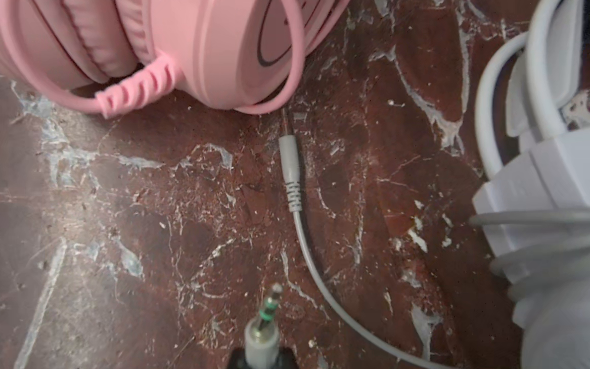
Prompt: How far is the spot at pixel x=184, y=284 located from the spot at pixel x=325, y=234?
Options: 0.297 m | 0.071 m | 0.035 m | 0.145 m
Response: 0.071 m

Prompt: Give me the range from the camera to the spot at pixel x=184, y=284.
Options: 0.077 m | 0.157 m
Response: 0.157 m

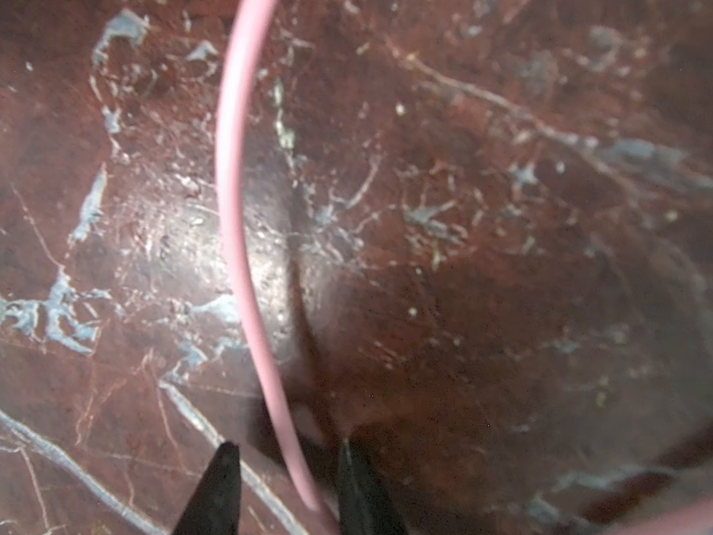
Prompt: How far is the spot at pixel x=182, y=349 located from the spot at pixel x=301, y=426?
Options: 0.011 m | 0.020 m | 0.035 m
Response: 0.035 m

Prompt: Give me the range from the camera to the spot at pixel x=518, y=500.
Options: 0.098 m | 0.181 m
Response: 0.098 m

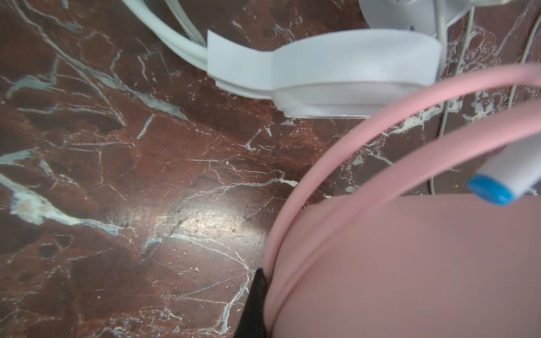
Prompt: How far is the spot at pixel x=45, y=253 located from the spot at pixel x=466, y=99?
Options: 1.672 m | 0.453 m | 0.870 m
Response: 0.453 m

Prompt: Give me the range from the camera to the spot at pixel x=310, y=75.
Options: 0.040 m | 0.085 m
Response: 0.085 m

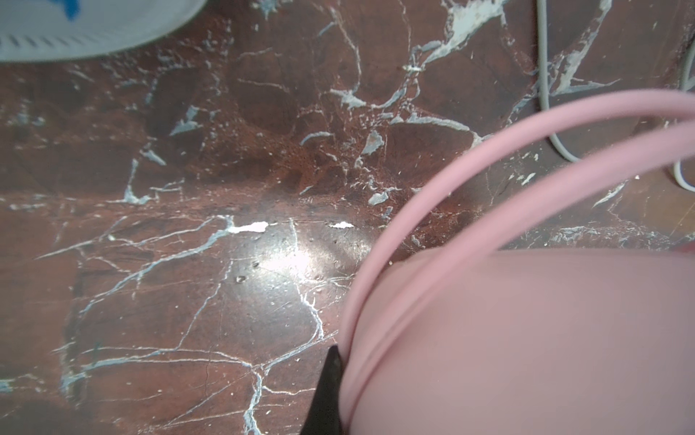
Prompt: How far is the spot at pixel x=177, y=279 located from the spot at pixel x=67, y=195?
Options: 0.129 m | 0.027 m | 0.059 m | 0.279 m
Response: 0.059 m

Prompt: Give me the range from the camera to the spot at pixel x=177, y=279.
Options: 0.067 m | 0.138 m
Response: 0.138 m

